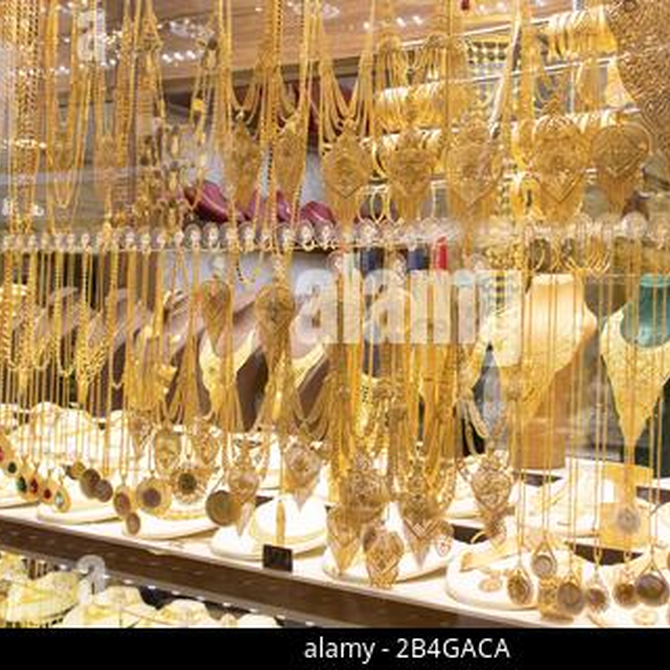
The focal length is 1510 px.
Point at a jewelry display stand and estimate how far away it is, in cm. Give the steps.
Position in the image: (648, 338)
Edges: (656, 476), (660, 275)
Size in pixels = √((660 - 656)² + (476 - 275)²) = 201 px
Actual size ≈ 27.2 cm
Distance from the camera = focal length × actual size / size in pixels = 1510 × 27.2 / 201 = 204.3 cm
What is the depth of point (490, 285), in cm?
204.1
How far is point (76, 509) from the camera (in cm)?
233.5
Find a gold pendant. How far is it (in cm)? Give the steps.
Position in the image: (557, 162)
Edges: (555, 95), (560, 222)
Size in pixels = √((560 - 555)² + (222 - 95)²) = 127 px
Actual size ≈ 16.0 cm
Distance from the camera = focal length × actual size / size in pixels = 1510 × 16.0 / 127 = 190.2 cm
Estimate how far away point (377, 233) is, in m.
2.134
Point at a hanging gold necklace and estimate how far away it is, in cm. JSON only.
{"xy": [641, 371], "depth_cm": 201.7}
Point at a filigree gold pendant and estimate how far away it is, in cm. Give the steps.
Position in the image: (620, 160)
Edges: (614, 208), (624, 124)
Size in pixels = √((624 - 614)² + (208 - 124)²) = 85 px
Actual size ≈ 10.3 cm
Distance from the camera = focal length × actual size / size in pixels = 1510 × 10.3 / 85 = 183.0 cm
